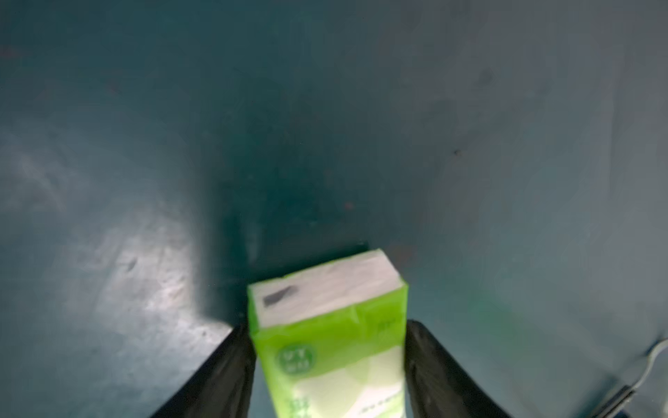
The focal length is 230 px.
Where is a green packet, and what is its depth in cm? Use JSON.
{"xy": [328, 314], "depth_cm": 7.4}
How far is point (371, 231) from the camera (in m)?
0.10
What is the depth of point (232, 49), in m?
0.06
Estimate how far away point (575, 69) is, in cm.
10.0
